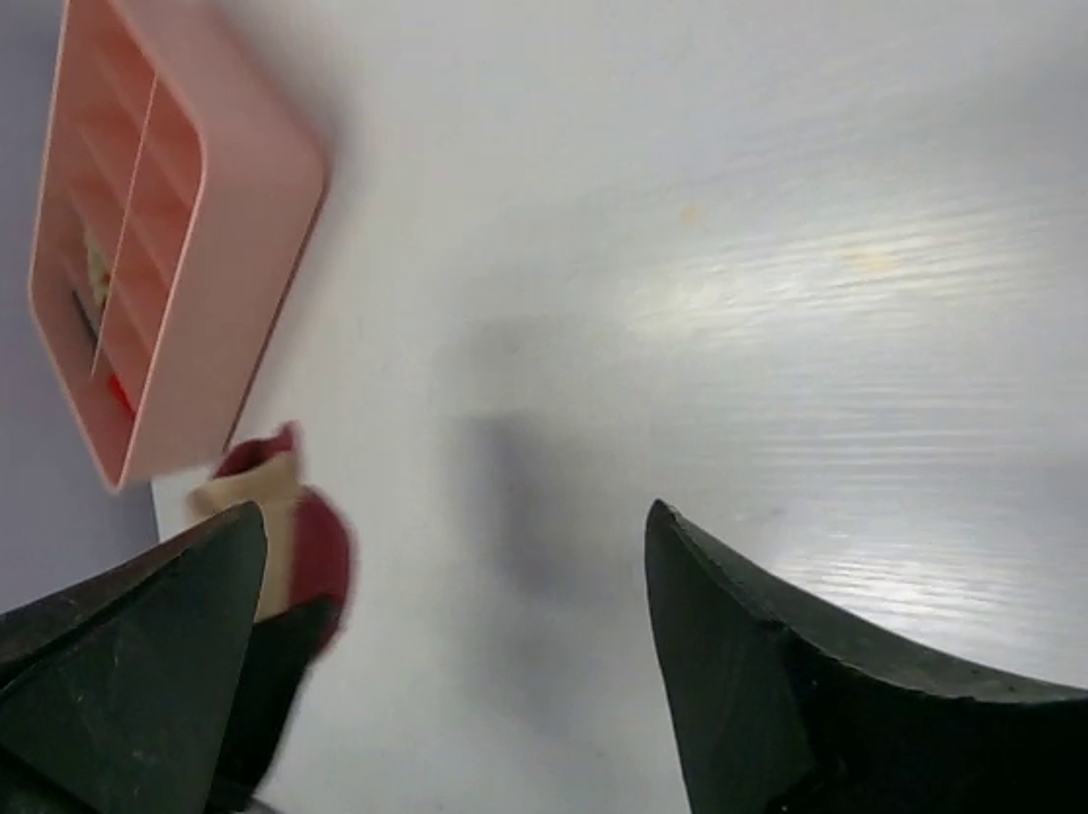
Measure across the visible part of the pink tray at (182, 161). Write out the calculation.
True size ≈ 32.8 cm
Edges: (142, 479), (207, 5)
Size in pixels = √((207 - 142)² + (479 - 5)²) = 478 px
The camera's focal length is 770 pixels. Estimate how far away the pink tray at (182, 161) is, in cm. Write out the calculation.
Distance = focal length · true size / size in pixels = 770 · 32.8 / 478 = 52.8 cm
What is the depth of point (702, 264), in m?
0.29
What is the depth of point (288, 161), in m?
0.43
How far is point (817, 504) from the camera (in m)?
0.28
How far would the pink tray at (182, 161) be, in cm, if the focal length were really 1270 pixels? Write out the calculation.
Distance = focal length · true size / size in pixels = 1270 · 32.8 / 478 = 87.1 cm
